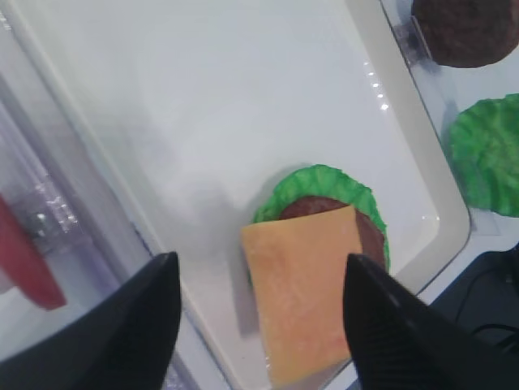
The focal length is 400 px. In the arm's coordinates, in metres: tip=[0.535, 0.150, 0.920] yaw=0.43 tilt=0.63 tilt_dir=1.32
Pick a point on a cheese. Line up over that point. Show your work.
Cheese: pixel (296, 256)
Where the gripper would land: (164, 243)
Offset right in the picture ≈ 0.066 m
Offset up in the picture ≈ -0.007 m
Picture right, in the arm's axes = (cos(yaw), sin(yaw)) = (cos(0.43), sin(0.43)) = (0.909, 0.417)
Picture up, in the arm's axes = (-sin(yaw), cos(yaw)) = (-0.417, 0.909)
Move = offset right × picture right + offset up × picture up = 0.066 × (0.909, 0.417) + (-0.007) × (-0.417, 0.909) = (0.063, 0.021) m
Goal = tip + move = (0.535, 0.150) + (0.063, 0.021) = (0.598, 0.171) m
Distance to move = √(0.063² + 0.021²) = 0.066 m
Lined up before moving (within 0.02 m)? 0.066 ≥ 0.02, so no
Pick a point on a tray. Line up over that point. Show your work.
Tray: pixel (197, 101)
Where the gripper would land: (164, 243)
Offset right in the picture ≈ 0.019 m
Offset up in the picture ≈ 0.092 m
Picture right, in the arm's axes = (cos(yaw), sin(yaw)) = (cos(0.43), sin(0.43)) = (0.909, 0.417)
Picture up, in the arm's axes = (-sin(yaw), cos(yaw)) = (-0.417, 0.909)
Move = offset right × picture right + offset up × picture up = 0.019 × (0.909, 0.417) + 0.092 × (-0.417, 0.909) = (-0.021, 0.092) m
Goal = tip + move = (0.535, 0.150) + (-0.021, 0.092) = (0.514, 0.242) m
Distance to move = √((-0.021)² + 0.092²) = 0.094 m
Lined up before moving (within 0.02 m)? 0.094 ≥ 0.02, so no
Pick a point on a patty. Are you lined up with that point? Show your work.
Patty: pixel (309, 205)
Where the gripper would land: (164, 243)
Offset right in the picture ≈ 0.081 m
Offset up in the picture ≈ 0.023 m
Picture right, in the arm's axes = (cos(yaw), sin(yaw)) = (cos(0.43), sin(0.43)) = (0.909, 0.417)
Picture up, in the arm's axes = (-sin(yaw), cos(yaw)) = (-0.417, 0.909)
Move = offset right × picture right + offset up × picture up = 0.081 × (0.909, 0.417) + 0.023 × (-0.417, 0.909) = (0.064, 0.055) m
Goal = tip + move = (0.535, 0.150) + (0.064, 0.055) = (0.599, 0.205) m
Distance to move = √(0.064² + 0.055²) = 0.084 m
Lined up (within 0.02 m)? 0.084 ≥ 0.02, so no
